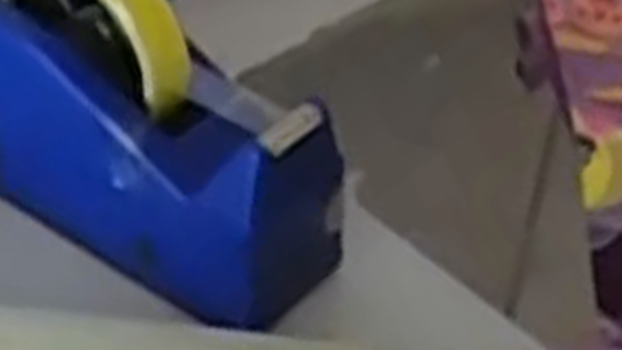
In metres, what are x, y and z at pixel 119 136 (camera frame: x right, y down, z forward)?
(-0.078, -0.016, 0.646)

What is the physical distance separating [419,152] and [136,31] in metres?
0.880

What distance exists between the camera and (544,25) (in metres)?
0.921

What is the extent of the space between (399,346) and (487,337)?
39 millimetres

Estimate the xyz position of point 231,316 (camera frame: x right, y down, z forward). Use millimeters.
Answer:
(-33, 59, 650)

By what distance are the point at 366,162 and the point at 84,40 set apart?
33.56 inches

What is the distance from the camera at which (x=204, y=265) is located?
64.6cm

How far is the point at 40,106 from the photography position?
660mm

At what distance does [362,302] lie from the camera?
0.704 meters

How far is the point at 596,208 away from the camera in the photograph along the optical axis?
81.2 centimetres

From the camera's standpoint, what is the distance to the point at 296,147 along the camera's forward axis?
2.049 feet

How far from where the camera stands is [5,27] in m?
0.659

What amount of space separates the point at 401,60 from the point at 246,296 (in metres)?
0.989

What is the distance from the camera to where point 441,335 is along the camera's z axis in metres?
0.692

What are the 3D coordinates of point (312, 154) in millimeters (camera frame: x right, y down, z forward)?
(1, -8, 634)

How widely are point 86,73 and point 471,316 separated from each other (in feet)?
0.657

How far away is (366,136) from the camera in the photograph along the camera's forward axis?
1504mm

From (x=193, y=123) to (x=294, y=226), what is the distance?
59 millimetres
